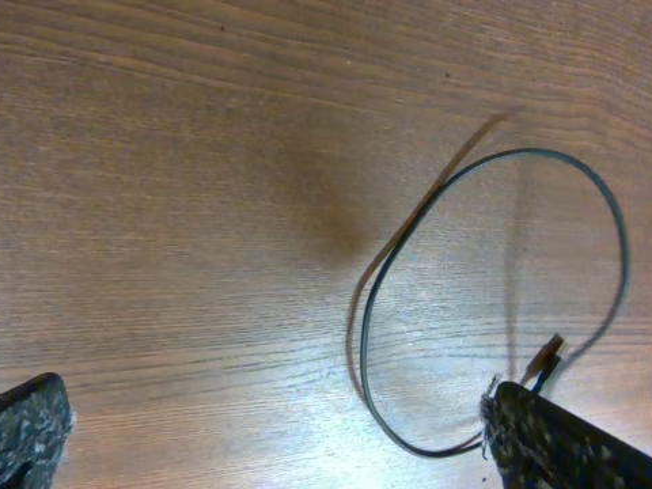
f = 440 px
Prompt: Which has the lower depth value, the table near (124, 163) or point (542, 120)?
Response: the table near (124, 163)

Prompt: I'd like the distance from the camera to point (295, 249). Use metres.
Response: 0.244 m

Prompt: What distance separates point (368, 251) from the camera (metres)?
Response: 0.265 m

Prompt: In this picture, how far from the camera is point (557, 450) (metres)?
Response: 0.078 m

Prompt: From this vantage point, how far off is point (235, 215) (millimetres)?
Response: 223 mm

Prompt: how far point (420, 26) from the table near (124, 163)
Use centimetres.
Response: 16.3 cm

